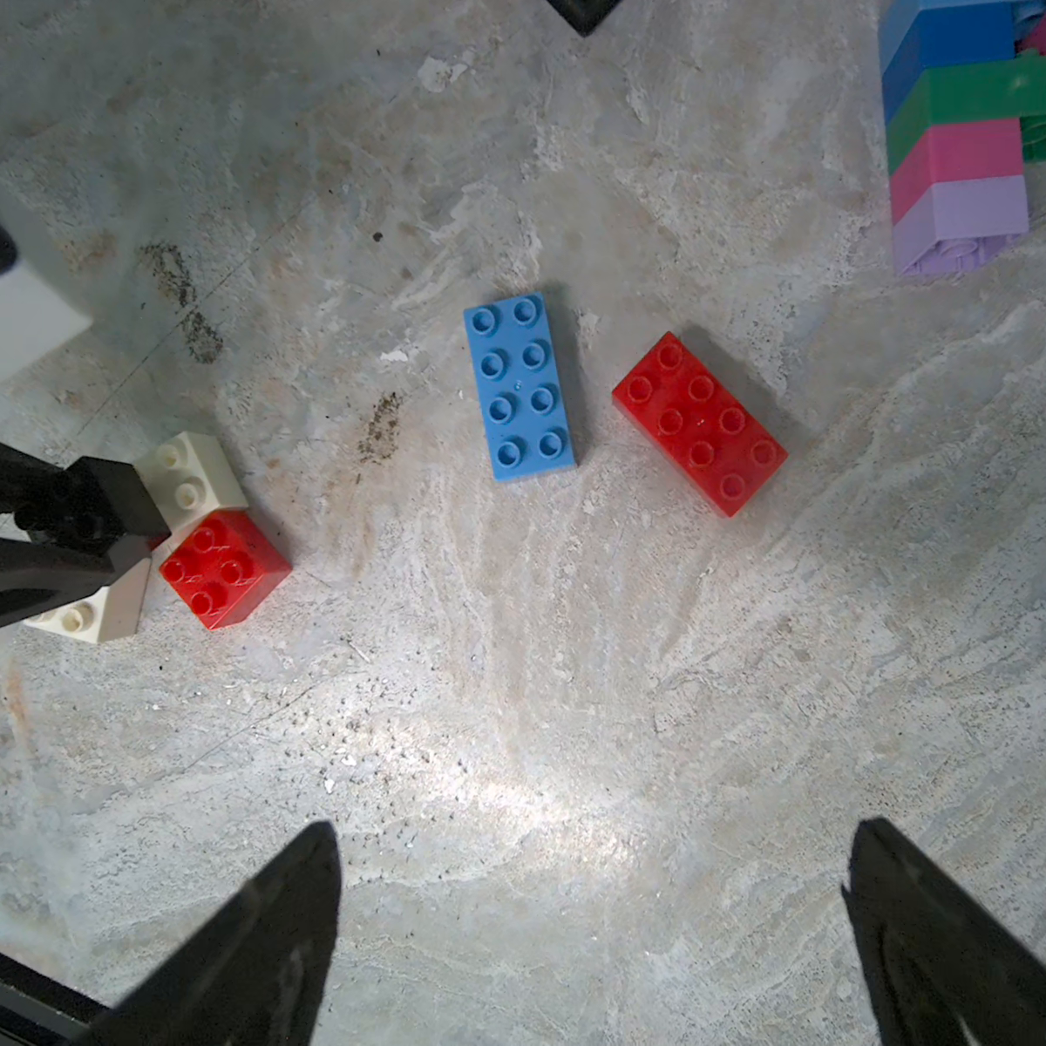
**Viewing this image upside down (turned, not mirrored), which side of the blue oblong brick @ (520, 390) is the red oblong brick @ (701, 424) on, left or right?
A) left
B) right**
A)

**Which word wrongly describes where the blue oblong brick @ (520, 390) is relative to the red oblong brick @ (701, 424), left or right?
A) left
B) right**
B)

